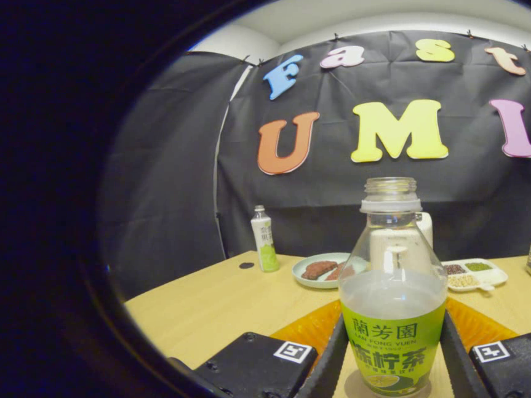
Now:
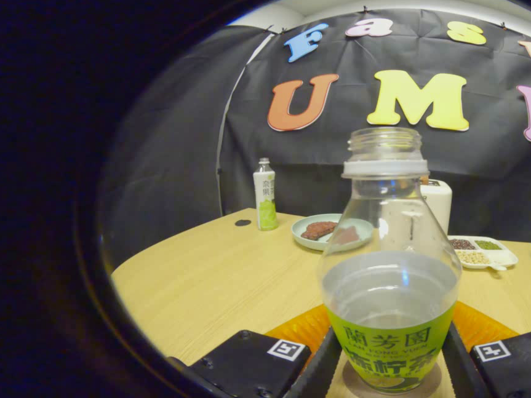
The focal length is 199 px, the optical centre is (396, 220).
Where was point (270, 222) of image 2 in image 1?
[272, 265]
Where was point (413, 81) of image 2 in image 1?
[390, 112]
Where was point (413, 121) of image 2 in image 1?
[394, 155]
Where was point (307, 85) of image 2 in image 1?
[291, 125]
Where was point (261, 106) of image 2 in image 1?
[249, 148]
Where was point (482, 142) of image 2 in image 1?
[462, 166]
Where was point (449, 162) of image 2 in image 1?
[434, 191]
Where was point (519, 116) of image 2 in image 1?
[495, 132]
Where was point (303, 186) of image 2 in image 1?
[299, 228]
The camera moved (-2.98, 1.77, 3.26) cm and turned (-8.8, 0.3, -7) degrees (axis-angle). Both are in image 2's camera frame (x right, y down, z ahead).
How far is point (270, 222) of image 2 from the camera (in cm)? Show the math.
In image 1: (272, 265)
Lens distortion: too large to triangulate
Estimated depth ≈ 46.4 cm
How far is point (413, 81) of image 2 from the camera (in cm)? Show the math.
In image 1: (390, 112)
Lens distortion: too large to triangulate
Estimated depth ≈ 52.2 cm
